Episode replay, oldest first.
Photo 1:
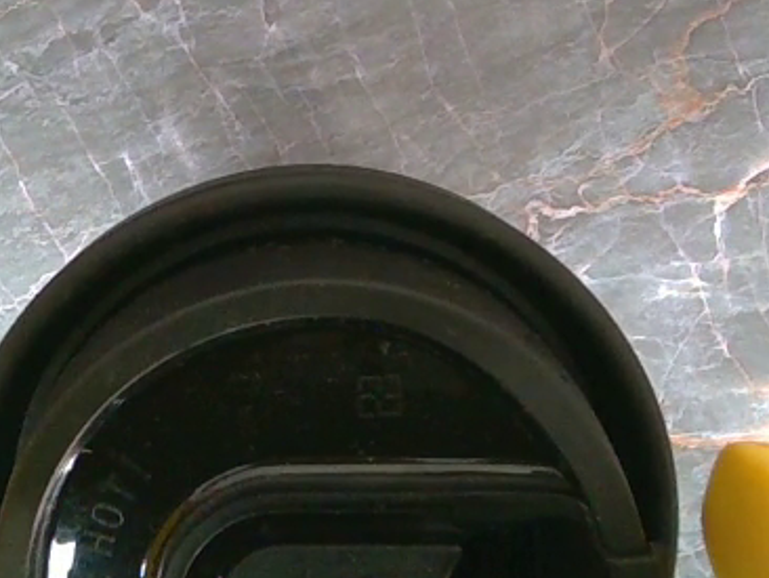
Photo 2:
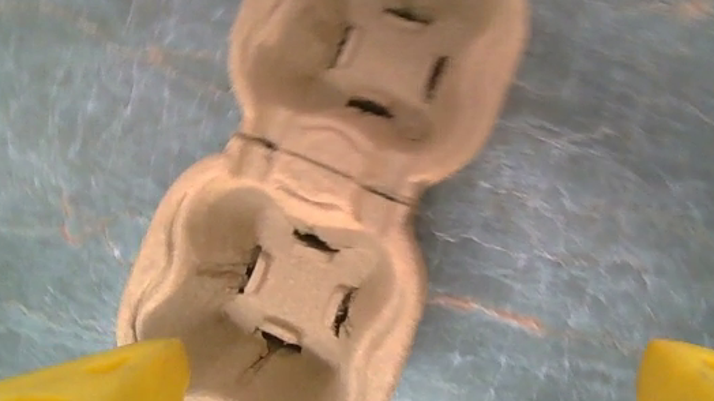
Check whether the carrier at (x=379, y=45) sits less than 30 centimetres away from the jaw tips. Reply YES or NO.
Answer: YES
